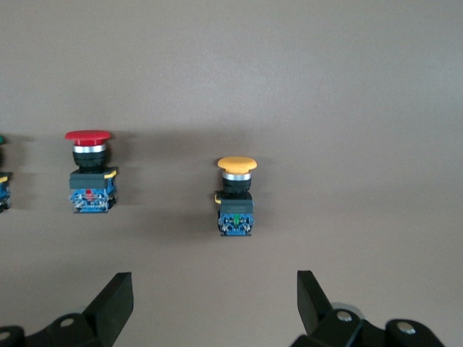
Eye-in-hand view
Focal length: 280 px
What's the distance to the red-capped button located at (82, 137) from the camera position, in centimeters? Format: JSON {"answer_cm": 25.7}
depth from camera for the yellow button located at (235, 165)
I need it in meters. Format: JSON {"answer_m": 0.277}
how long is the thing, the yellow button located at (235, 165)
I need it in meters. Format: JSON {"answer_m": 0.039}
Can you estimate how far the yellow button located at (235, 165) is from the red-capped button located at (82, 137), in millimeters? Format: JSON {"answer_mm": 145}
